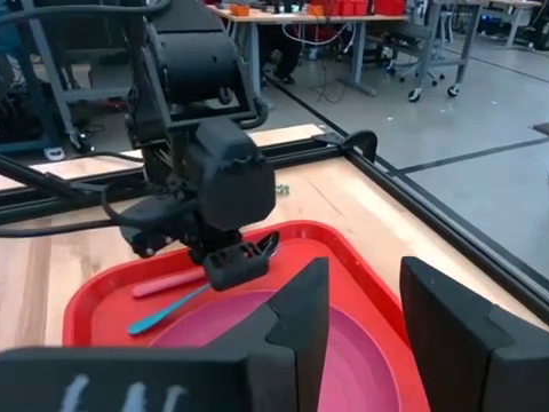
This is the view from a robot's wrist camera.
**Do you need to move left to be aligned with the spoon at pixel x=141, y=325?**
yes

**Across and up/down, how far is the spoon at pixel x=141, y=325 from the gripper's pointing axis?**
It's 219 mm to the left and 211 mm down.

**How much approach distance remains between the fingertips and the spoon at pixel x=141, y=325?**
I'd say 242 mm.

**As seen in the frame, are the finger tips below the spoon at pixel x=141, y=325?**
No.

